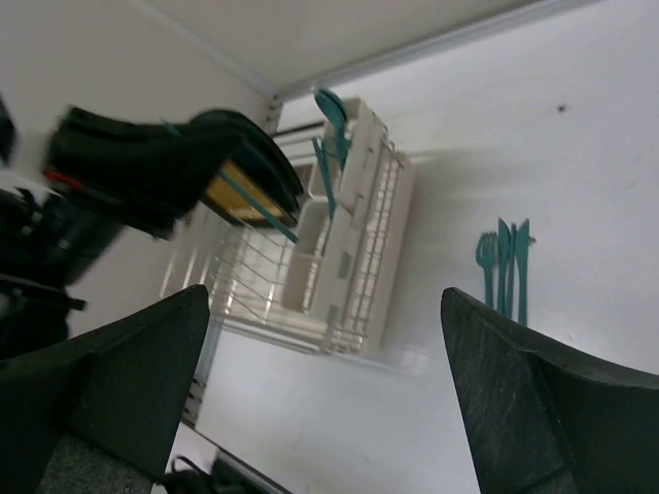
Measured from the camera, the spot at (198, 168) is 0.308 m away.
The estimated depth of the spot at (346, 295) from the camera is 0.467 m.
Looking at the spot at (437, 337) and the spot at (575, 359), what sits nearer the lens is the spot at (575, 359).
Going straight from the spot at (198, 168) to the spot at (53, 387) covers 0.259 m.
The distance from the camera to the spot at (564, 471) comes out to 0.069 m.
